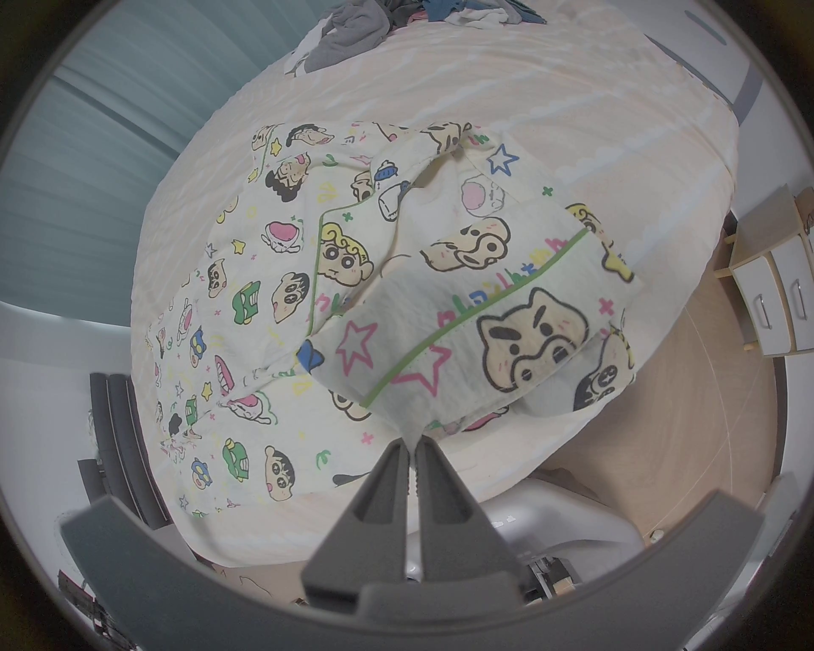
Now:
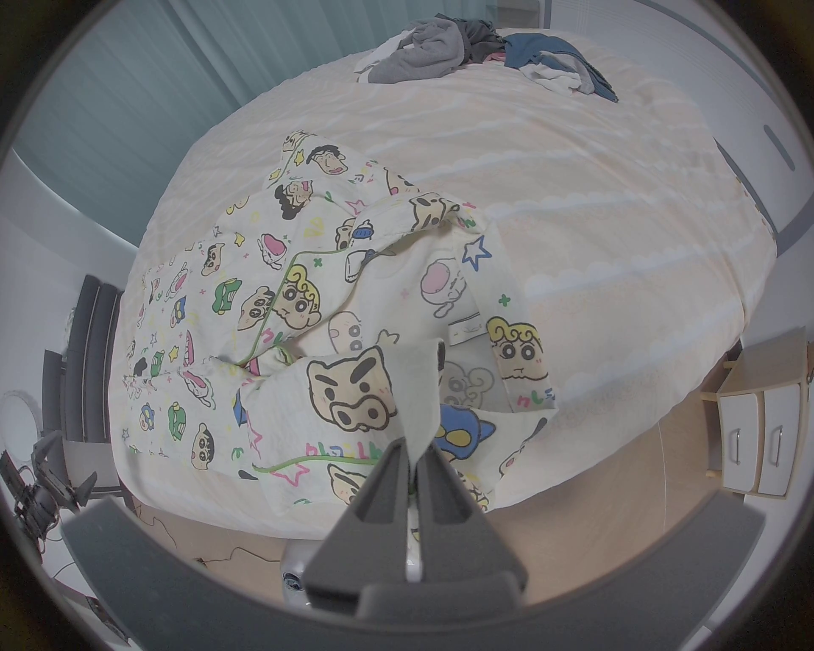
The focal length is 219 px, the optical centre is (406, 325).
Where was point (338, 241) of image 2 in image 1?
[358, 195]
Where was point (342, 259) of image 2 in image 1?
[373, 204]
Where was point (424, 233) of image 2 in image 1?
[445, 158]
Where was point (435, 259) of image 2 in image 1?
[464, 180]
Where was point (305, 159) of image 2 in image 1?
[283, 144]
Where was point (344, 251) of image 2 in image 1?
[371, 198]
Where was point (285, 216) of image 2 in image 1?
[285, 199]
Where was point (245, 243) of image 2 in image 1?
[247, 247]
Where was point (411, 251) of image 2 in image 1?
[441, 176]
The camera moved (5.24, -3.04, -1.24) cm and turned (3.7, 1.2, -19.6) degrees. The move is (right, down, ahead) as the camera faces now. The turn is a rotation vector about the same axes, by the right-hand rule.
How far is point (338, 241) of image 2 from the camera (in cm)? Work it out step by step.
Same point in image 1: (358, 195)
Lens distortion: too large to triangulate
Depth ≈ 17.7 cm
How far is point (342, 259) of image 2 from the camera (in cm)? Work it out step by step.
Same point in image 1: (373, 204)
Lens distortion: too large to triangulate
Depth ≈ 16.4 cm
